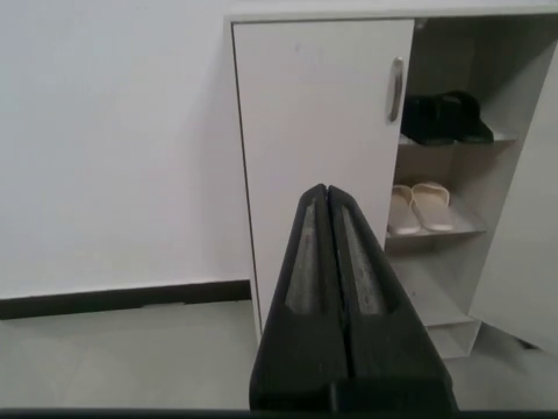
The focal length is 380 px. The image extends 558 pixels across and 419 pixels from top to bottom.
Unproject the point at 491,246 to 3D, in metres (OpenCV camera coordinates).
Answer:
(0.426, 0.073, 0.738)

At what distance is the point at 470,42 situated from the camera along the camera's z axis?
0.762 meters

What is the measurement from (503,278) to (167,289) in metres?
0.829

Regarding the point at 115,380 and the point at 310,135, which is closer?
the point at 310,135

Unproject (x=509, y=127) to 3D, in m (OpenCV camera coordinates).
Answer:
(0.420, -0.149, 0.669)

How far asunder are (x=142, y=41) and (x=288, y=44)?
0.362 metres

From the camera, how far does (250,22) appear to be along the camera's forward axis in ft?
1.670

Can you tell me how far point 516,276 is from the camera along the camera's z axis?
2.376ft

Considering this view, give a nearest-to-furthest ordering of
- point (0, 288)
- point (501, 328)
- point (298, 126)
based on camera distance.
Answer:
point (298, 126)
point (501, 328)
point (0, 288)

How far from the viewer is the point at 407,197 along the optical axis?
0.827 m

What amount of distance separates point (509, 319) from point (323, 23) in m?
0.690

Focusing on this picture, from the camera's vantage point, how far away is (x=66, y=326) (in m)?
1.030

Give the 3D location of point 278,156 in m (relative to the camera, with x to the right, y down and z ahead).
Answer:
(0.000, -0.088, 0.637)

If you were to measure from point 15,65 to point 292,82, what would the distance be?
0.568 m

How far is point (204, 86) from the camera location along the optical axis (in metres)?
0.791

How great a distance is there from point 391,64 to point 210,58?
37.9 cm

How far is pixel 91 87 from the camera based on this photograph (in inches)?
30.73

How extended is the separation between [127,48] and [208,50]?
0.155 m

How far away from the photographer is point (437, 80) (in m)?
0.798

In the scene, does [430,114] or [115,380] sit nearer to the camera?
[430,114]

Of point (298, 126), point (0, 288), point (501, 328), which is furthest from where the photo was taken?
point (0, 288)

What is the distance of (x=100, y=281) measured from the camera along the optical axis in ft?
3.419

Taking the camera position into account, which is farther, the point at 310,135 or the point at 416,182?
the point at 416,182
